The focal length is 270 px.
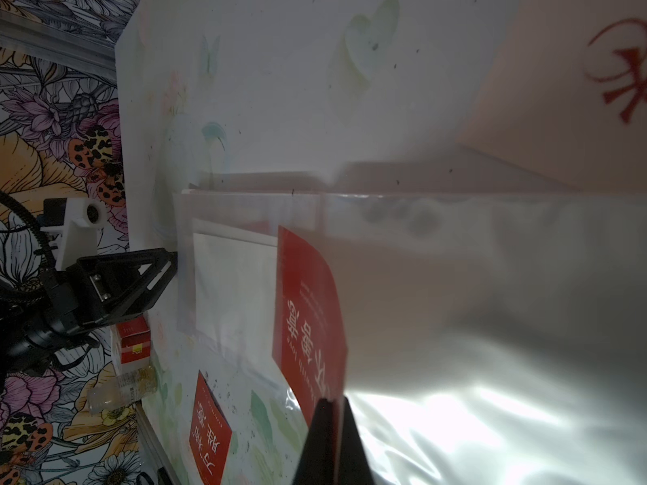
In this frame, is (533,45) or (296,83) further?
(296,83)

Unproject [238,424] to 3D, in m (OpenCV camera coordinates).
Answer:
(-0.092, 0.184, 0.290)

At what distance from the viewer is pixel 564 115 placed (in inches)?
3.76

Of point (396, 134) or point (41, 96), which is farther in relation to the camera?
point (41, 96)

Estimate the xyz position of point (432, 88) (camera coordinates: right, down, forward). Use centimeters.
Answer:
(5.1, -6.6, 12.7)

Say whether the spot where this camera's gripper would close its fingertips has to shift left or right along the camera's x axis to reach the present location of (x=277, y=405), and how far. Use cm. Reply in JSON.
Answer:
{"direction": "left", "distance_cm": 4.3}

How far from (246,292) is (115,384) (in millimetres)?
437

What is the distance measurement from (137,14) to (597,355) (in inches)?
23.87

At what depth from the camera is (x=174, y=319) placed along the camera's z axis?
1.348 ft

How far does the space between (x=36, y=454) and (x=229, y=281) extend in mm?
704

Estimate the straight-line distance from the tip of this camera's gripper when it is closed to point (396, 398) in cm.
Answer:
6.3

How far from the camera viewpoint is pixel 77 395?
1.931 feet

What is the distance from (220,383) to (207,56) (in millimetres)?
327

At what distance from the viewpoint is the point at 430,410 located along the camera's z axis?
0.417 ft

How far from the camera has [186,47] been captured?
313mm

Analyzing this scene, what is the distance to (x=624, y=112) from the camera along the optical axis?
0.09 m

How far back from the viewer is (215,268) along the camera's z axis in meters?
0.25

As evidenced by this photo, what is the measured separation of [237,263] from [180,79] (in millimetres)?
241

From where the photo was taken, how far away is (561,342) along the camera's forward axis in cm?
9.5

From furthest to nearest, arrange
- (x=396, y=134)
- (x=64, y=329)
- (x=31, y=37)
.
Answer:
(x=31, y=37) → (x=64, y=329) → (x=396, y=134)

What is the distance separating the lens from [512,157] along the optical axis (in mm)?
106

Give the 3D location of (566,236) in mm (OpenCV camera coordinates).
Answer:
(86, -2, 94)

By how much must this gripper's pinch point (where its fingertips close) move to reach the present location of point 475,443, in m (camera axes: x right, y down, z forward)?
(0.063, 0.028, 0.020)

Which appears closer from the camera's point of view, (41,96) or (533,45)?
(533,45)

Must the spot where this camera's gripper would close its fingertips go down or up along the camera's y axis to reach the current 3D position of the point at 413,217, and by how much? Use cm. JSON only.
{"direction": "up", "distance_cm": 6.6}

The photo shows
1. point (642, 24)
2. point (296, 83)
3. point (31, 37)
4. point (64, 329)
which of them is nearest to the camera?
point (642, 24)

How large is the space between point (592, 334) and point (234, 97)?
0.912ft
